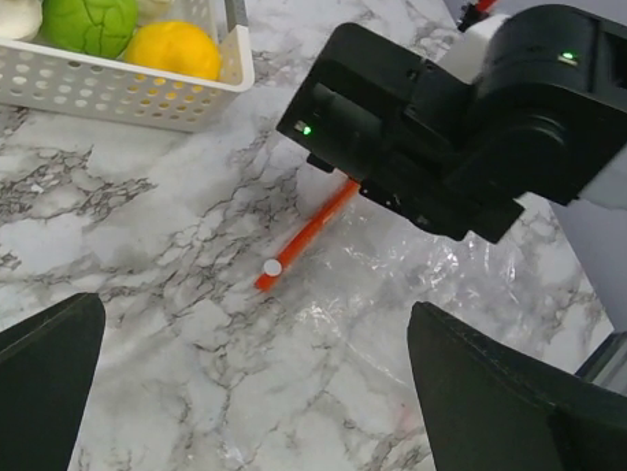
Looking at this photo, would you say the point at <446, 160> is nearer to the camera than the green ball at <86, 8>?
Yes.
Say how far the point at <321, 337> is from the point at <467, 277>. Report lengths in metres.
~0.229 metres
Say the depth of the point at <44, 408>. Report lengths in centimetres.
10.7 centimetres, roughly.
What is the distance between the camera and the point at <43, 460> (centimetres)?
I'd estimate 10.7 centimetres.
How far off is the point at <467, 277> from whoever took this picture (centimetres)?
Roughly 62.7 centimetres.
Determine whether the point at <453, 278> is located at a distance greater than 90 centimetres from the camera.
No.
